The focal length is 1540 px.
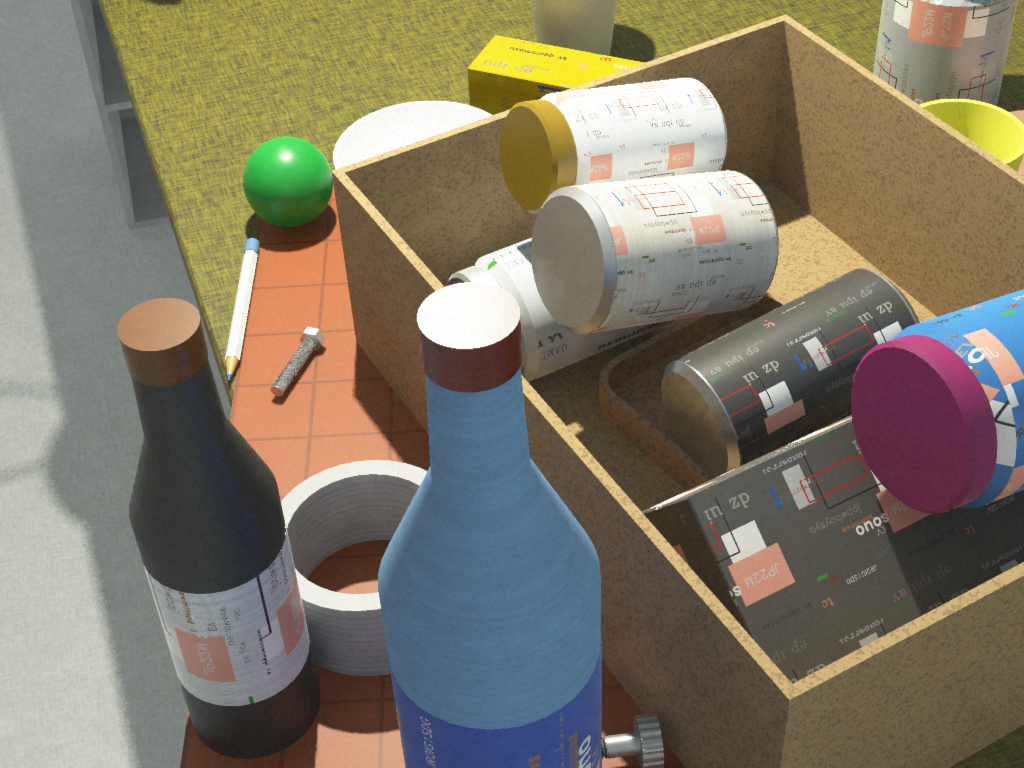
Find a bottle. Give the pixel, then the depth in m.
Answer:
[214,546], 0.602 m

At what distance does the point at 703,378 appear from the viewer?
2.440 feet

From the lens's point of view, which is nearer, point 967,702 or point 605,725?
point 967,702

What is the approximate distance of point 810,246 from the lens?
0.949 m

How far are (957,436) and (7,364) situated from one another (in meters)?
1.800

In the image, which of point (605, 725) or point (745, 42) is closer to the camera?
point (605, 725)

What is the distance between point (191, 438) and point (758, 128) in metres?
0.505

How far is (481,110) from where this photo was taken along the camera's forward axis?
1.035 meters

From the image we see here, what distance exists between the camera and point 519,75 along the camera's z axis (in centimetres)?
104.2

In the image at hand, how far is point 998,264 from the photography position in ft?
2.723

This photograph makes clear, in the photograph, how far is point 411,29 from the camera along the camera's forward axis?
3.842ft

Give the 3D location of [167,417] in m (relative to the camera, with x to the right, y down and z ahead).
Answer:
(-0.128, 0.012, 0.572)

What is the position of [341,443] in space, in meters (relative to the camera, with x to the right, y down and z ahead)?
(-0.093, 0.032, 0.842)

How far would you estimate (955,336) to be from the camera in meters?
0.623

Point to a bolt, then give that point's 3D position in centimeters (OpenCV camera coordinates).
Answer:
(298, 359), at (-12.2, -1.4, 88.1)

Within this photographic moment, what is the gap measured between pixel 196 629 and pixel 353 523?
156 mm

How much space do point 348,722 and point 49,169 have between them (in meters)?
2.014

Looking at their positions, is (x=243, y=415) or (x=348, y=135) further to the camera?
(x=348, y=135)

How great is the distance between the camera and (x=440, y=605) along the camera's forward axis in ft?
1.625
